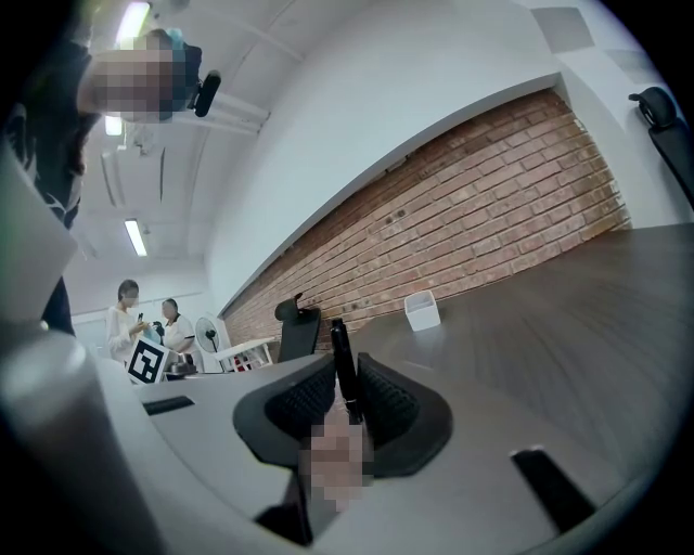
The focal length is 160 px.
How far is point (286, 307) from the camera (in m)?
1.063
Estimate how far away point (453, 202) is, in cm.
60.2
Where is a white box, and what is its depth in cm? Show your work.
Location: (422, 310)
Opposite edges: (406, 316), (436, 306)
Apparent size = sqrt((436 - 406)^2 + (316 - 306)^2) = 32 px
Real size: about 9.2 cm
Distance = focal length * real size / apparent size = 160 * 9.2 / 32 = 46.0 cm
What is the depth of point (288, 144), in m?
1.010
